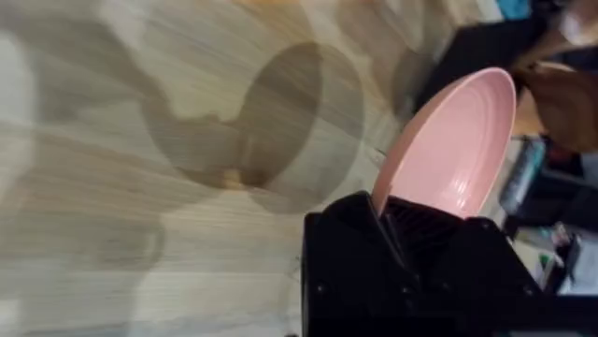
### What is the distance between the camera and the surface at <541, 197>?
Approximately 162.6 cm.

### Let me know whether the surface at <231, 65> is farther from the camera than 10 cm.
yes

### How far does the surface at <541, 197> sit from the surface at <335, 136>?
About 167.8 cm, straight-line.

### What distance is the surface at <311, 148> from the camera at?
Estimated at 37.4 cm.

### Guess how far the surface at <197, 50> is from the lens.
Depth: 26.1 cm.

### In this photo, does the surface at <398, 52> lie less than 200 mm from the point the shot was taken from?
no

